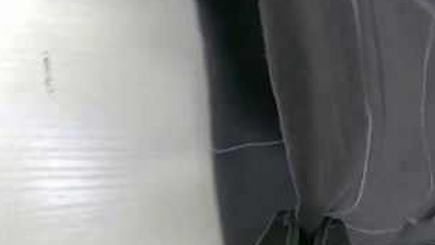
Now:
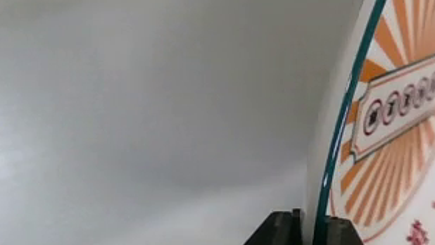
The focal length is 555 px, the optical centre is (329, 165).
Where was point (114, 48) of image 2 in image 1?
out of view
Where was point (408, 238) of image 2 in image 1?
out of view
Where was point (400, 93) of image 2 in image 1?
out of view
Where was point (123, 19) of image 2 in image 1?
out of view
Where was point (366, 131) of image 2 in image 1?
out of view
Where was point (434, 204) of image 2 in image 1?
out of view
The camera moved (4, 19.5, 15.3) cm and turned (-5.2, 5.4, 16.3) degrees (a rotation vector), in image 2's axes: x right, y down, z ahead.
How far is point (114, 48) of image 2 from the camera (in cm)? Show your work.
In image 1: out of view, so can't triangulate
Depth by eye ≈ 21.7 cm
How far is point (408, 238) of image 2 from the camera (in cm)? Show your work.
In image 1: out of view, so can't triangulate
Depth by eye ≈ 24.2 cm
